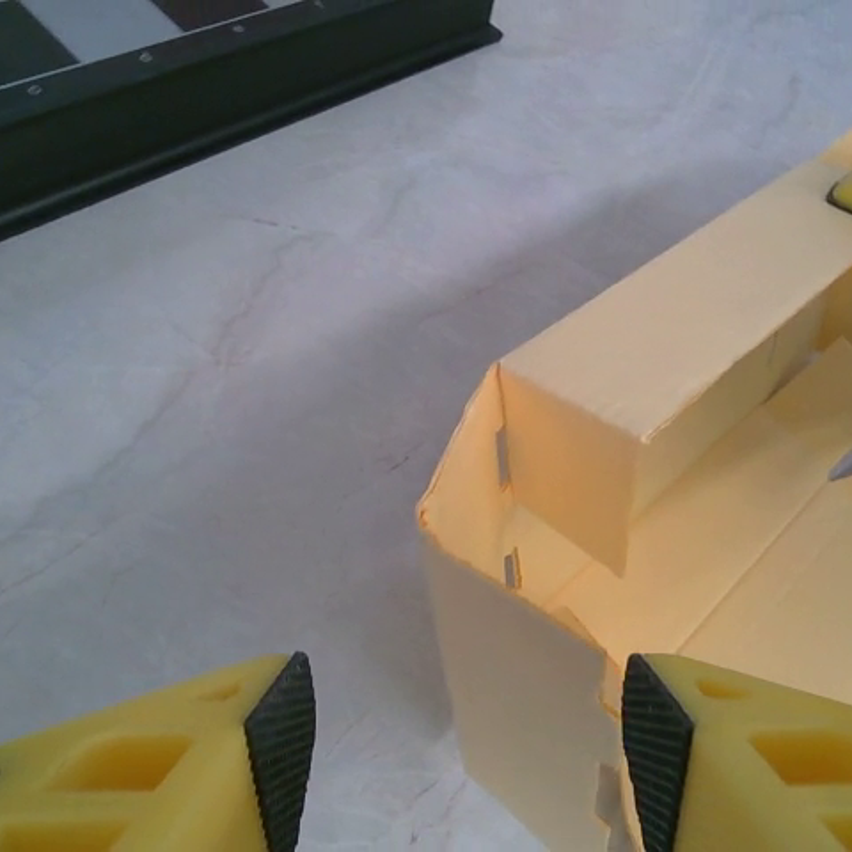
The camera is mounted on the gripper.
Quick sanity check: is the yellow paper box seen at (668, 402) closer than 94 mm to the end effector tips?
1. No
2. Yes
Answer: 2.
